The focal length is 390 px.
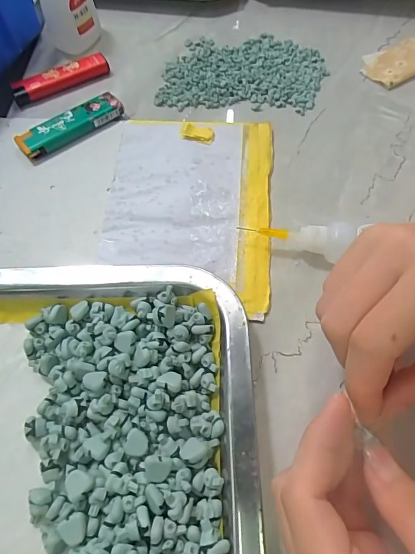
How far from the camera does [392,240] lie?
15.8 cm

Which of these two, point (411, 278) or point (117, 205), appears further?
point (117, 205)

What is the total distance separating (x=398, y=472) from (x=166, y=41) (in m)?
0.367

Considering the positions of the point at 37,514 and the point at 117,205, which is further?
the point at 117,205

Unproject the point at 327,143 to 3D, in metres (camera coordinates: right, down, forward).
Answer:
(0.088, -0.098, 0.289)

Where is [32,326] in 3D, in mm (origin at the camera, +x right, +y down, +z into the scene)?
(-99, 28, 222)

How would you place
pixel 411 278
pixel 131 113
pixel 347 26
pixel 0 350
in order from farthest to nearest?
pixel 347 26 > pixel 131 113 > pixel 0 350 > pixel 411 278

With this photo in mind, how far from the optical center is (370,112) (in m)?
0.302

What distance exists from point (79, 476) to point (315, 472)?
4.14 inches

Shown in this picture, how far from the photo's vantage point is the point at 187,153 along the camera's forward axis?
28.1cm

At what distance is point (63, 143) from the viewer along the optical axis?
11.28 inches

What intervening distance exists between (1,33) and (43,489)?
1.078ft

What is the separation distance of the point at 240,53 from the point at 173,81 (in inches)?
2.47

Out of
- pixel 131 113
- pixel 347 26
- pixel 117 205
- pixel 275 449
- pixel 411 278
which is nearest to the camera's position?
pixel 411 278

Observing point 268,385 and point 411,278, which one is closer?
point 411,278

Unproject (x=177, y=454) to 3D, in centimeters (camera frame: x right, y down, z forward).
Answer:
(-1.4, 8.2, 18.3)

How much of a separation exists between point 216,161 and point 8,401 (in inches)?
7.85

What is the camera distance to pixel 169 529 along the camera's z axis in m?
0.165

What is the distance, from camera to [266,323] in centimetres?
22.8

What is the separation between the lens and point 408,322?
0.142 meters

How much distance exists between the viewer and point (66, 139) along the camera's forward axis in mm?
287

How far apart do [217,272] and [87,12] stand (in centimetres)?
25.8

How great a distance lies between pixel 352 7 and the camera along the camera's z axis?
35.4cm
